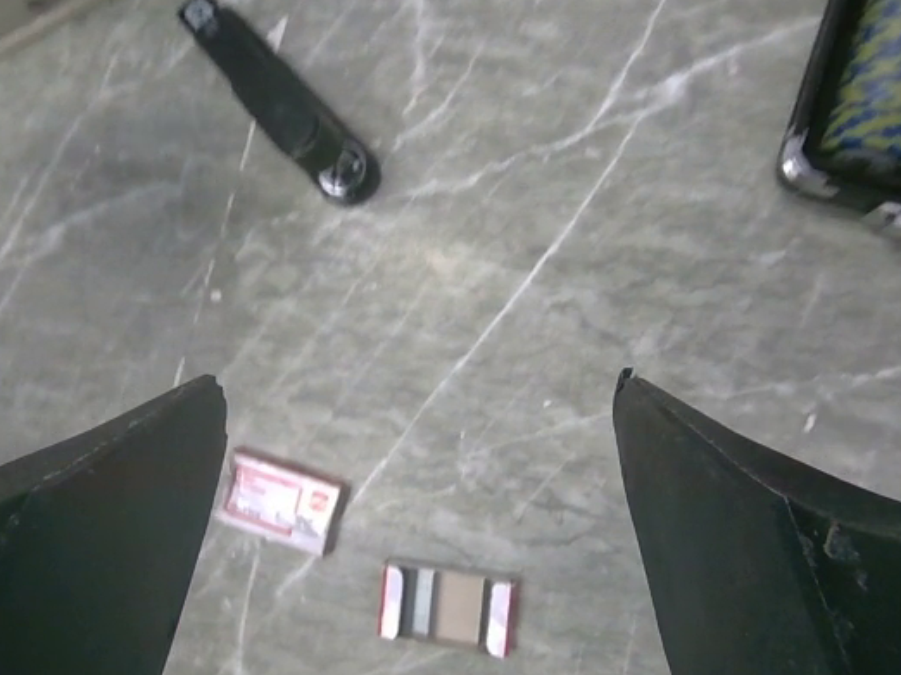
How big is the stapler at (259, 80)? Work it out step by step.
Actual size: about 15.0 cm
Opposite edges: (186, 2), (368, 196)
Size in the image = sqrt((368 - 186)^2 + (196 - 2)^2) = 266 px
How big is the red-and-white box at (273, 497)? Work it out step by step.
Actual size: about 6.2 cm
Opposite edges: (232, 483), (335, 519)
Size in the image = sqrt((335 - 232)^2 + (519 - 483)^2) = 109 px
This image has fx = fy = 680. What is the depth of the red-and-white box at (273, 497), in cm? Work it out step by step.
Depth = focal length * actual size / size in the image = 680 * 6.2 / 109 = 38.7 cm
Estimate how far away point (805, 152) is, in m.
0.313
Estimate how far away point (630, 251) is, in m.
0.357
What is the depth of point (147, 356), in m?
0.406
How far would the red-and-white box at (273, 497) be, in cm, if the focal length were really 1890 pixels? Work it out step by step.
Depth = focal length * actual size / size in the image = 1890 * 6.2 / 109 = 107.5 cm
